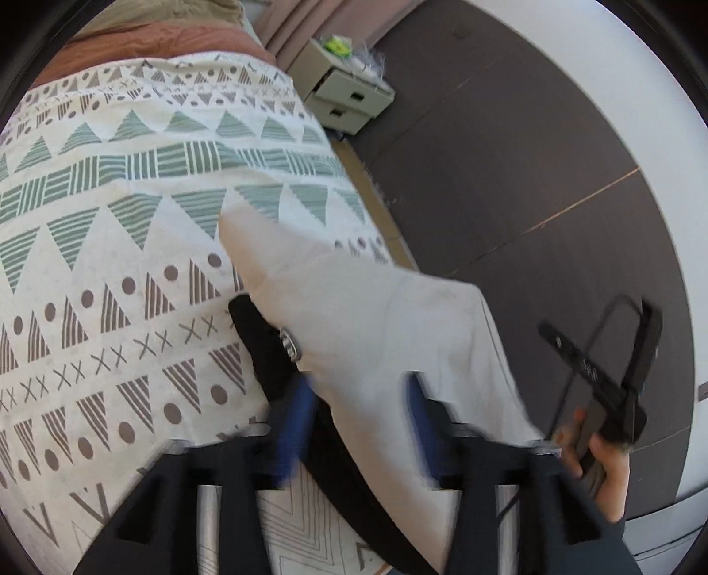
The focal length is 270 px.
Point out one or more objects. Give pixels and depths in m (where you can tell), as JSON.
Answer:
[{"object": "large cream garment", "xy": [354, 301]}, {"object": "patterned bed cover", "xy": [110, 221]}, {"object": "metal button", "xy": [289, 343], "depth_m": 0.155}]

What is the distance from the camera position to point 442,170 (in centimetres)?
104.7

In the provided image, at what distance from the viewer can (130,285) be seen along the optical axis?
186 millimetres

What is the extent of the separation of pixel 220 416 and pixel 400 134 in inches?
53.37

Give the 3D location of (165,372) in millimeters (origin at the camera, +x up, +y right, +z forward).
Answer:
(-54, -159, 183)

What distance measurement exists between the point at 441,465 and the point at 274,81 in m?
0.64

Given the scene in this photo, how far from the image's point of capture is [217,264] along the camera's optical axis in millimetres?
247

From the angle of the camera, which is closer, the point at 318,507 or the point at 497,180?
the point at 318,507

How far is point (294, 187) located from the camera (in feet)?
1.16

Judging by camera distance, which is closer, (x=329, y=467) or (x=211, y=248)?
(x=329, y=467)

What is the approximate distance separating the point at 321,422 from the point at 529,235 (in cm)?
103.9

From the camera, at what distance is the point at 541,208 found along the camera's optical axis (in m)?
0.81

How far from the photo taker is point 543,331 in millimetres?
244

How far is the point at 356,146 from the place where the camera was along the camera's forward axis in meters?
1.30

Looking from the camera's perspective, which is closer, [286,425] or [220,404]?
[286,425]

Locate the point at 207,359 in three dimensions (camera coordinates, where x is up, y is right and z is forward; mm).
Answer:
(-46, -130, 210)

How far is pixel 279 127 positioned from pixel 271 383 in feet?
1.33

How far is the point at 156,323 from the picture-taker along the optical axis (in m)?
0.19
